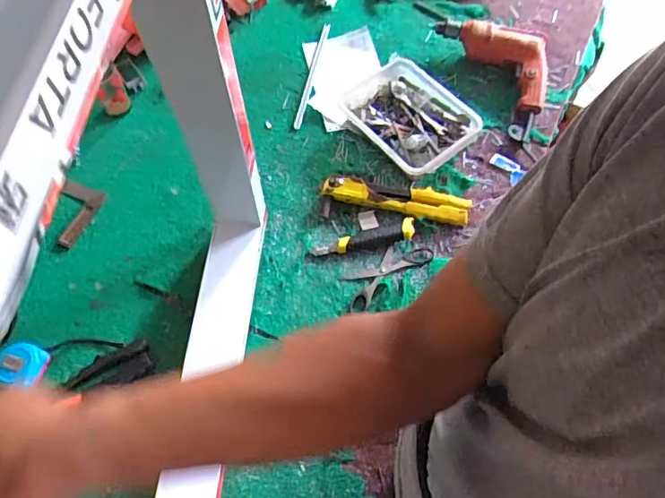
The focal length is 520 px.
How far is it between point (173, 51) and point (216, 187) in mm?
266

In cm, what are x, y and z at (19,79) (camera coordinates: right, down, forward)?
(-34.9, -18.9, 58.3)

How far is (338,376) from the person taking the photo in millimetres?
349

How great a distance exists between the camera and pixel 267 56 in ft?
3.478

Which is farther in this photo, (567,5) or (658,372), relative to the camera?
(567,5)

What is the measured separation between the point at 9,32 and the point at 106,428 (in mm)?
439

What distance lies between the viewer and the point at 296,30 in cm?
110.1

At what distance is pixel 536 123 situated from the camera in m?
0.959

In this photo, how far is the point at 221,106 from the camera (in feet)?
2.012

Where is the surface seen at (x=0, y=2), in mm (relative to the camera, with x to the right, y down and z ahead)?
(-325, -242, 512)

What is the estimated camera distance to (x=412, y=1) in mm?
1137

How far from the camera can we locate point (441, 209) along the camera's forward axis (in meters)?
0.863

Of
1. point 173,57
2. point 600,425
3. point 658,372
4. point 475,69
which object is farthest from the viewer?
point 475,69

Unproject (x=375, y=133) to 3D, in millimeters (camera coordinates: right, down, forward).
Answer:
(74, -201, 907)

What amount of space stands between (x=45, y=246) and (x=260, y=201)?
0.385 meters

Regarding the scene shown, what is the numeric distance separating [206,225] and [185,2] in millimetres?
489

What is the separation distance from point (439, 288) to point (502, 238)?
6.4cm

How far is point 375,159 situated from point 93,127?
1.741 ft

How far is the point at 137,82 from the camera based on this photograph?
3.343 ft

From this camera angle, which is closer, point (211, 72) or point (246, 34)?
point (211, 72)

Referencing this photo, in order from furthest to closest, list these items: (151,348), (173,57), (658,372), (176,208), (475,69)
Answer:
(475,69) > (176,208) > (151,348) > (173,57) > (658,372)

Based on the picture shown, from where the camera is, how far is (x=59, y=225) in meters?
0.893

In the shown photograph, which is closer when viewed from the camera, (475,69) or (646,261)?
(646,261)
